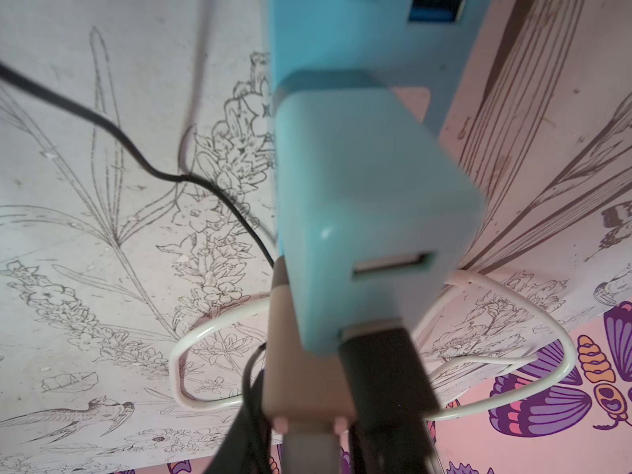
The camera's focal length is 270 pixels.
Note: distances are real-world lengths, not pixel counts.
The spot at 503,48 and the spot at 267,198 are 4 inches apart.
The distance separating the spot at 93,238 and the spot at 175,415 is roughly 10 inches.
The range offset of the spot at 576,420 beyond the spot at 503,48 is 12 inches.
Behind the spot at 67,337, at a greater camera distance, sits the spot at 175,415, by 5 inches.
